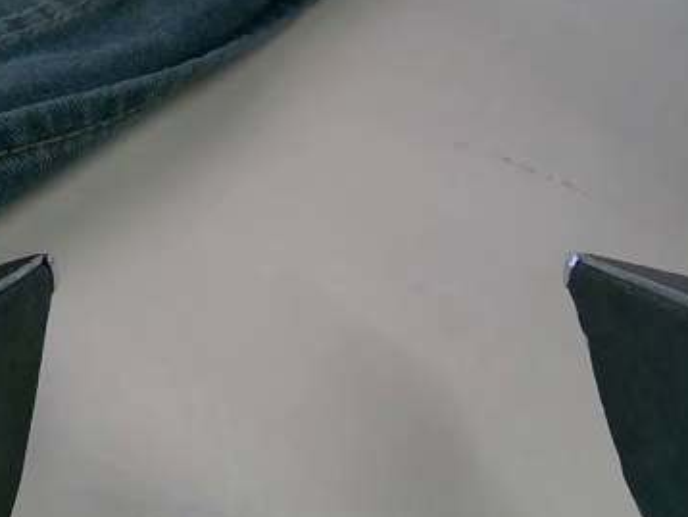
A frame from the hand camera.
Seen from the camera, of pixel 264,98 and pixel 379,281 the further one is pixel 264,98.
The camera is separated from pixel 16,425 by 0.083 metres.
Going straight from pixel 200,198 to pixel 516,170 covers 0.077 metres.
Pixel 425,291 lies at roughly 0.161 metres from the camera.
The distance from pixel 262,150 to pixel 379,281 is 0.046 metres.
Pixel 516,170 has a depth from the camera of 0.189 metres.
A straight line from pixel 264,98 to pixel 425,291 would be 0.070 metres long.
